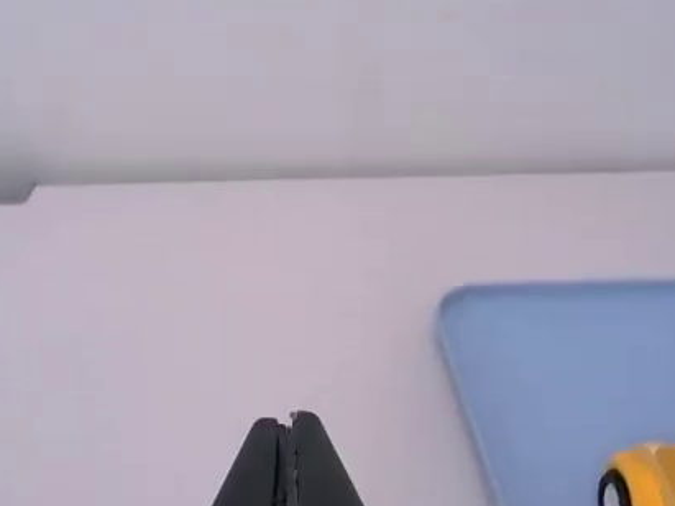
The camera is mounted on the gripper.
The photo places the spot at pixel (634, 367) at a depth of 15.5 inches.
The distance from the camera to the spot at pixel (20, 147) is 22.0 inches.
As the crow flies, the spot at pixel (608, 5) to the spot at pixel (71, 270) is 18.8 inches.
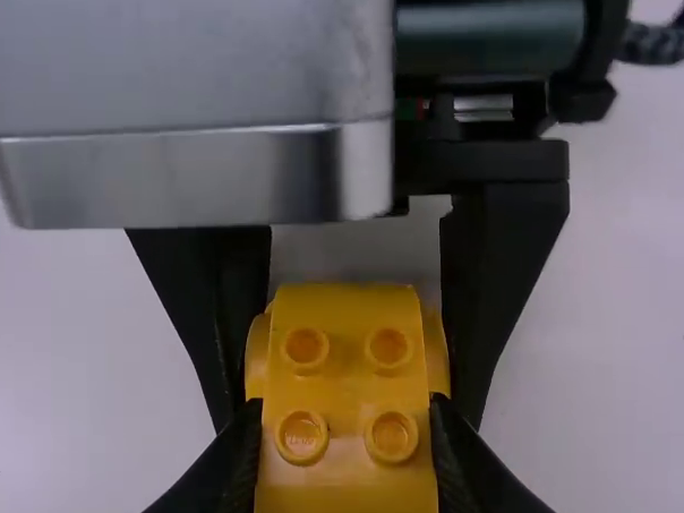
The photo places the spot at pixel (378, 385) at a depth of 3.4 inches.
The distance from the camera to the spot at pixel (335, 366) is 3.5 inches.
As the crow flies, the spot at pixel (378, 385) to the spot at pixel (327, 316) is 0.7 inches.
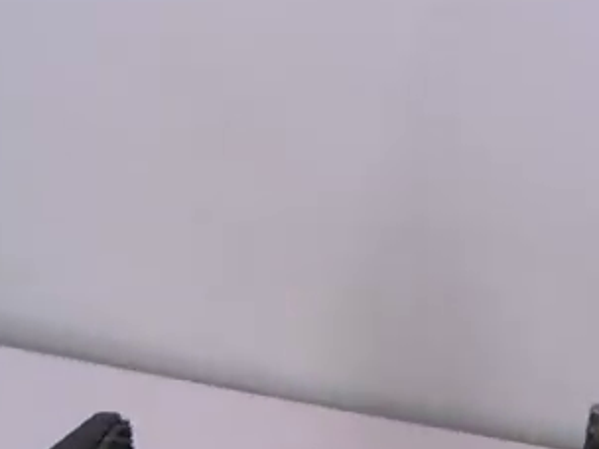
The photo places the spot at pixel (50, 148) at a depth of 21.1 inches.
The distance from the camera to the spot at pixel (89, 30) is 19.0 inches.
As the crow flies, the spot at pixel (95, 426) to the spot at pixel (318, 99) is 16.6 inches.
